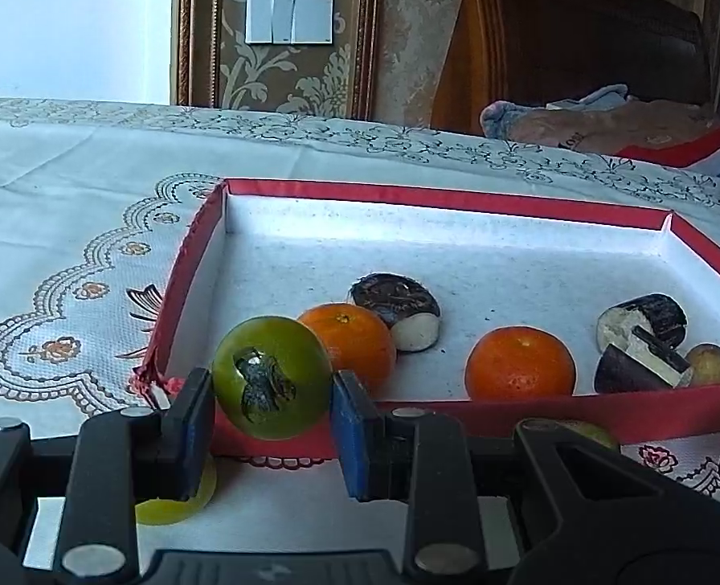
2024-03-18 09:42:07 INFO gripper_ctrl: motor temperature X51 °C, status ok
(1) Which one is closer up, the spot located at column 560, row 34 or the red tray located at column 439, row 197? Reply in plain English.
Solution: Comparing how far the spot located at column 560, row 34 and the red tray located at column 439, row 197 are from the camera, the nearer is the red tray.
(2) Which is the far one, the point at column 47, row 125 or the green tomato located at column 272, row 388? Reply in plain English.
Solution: Checking the point at column 47, row 125 against the green tomato located at column 272, row 388, the farther from the camera turns out to be the point at column 47, row 125.
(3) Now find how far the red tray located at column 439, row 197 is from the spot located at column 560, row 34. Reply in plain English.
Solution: The real-world distance between the spot located at column 560, row 34 and the red tray located at column 439, row 197 is approximately 126.8 cm.
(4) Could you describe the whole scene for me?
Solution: A black gripper holds a round item with a dark scar above a table covered by a patterned white cloth. Beyond it is a shallow box with a white inside, holding round orange items and some dark-skinned, pale-fleshed pieces. A patterned wall, dark wooden furniture and some fabric can be seen in the background.
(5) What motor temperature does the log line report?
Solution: X51 °C
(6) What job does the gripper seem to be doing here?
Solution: It seems to be moving a round piece of produce into or out of the shallow box.
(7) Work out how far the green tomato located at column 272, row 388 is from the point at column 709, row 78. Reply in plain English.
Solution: The Euclidean distance from the green tomato located at column 272, row 388 to the point at column 709, row 78 measures 296.0 cm.
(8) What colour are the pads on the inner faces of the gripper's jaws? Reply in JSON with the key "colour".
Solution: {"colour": "blue"}
